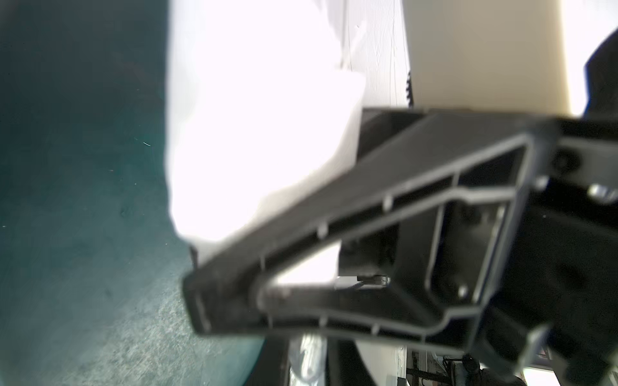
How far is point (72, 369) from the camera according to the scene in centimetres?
16.2

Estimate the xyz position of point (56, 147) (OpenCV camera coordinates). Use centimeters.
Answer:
(-20.7, -2.9, 17.9)

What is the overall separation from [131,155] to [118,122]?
33mm

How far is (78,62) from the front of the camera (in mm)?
202

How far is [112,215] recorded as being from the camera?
0.199m

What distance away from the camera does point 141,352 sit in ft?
0.641

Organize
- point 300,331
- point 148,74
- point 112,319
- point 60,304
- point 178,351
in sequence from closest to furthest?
point 300,331, point 60,304, point 112,319, point 178,351, point 148,74

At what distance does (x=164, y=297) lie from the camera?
0.218 meters

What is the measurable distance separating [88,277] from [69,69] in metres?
0.174

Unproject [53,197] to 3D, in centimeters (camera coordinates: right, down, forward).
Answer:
(-20.2, 0.9, 17.2)

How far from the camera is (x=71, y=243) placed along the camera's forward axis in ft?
0.574

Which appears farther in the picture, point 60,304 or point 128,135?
point 128,135

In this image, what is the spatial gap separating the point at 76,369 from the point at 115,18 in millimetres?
311

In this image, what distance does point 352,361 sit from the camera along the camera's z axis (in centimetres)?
6.1

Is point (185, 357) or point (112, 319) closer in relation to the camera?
point (112, 319)

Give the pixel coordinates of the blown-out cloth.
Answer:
(253, 117)

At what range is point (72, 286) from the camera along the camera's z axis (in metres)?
0.171

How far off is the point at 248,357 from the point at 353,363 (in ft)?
0.926
